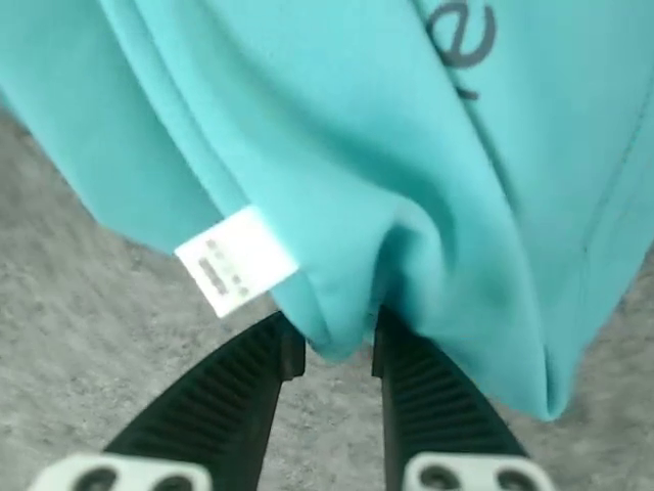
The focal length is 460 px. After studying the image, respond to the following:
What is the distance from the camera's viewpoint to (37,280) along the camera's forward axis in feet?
0.425

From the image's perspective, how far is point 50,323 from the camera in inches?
5.35

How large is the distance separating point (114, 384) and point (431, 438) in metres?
0.107

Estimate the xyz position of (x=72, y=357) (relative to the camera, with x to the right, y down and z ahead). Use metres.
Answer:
(-0.081, 0.034, 0.141)

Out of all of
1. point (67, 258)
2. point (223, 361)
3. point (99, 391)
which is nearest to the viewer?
point (223, 361)

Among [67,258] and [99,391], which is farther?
[99,391]

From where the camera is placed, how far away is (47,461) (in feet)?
0.522

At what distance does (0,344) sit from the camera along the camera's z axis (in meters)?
0.139

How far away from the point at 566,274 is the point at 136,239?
0.369ft

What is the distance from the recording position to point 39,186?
11.8 centimetres

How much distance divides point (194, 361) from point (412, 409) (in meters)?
0.077

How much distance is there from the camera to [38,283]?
0.130m

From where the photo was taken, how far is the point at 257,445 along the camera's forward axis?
93 millimetres

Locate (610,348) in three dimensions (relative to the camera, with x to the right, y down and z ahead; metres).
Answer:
(0.081, 0.030, 0.137)

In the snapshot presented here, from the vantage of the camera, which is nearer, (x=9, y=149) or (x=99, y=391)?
(x=9, y=149)

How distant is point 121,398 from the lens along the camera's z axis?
0.485 ft

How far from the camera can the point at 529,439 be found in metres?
0.153

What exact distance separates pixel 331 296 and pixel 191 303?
4.7 cm

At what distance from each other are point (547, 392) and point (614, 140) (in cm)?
7.0

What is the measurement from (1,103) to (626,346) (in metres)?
0.178

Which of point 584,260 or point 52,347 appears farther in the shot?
point 52,347

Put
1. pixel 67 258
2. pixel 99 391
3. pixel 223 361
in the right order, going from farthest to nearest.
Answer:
pixel 99 391, pixel 67 258, pixel 223 361

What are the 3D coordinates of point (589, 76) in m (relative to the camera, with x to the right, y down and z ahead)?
(0.053, -0.036, 0.098)
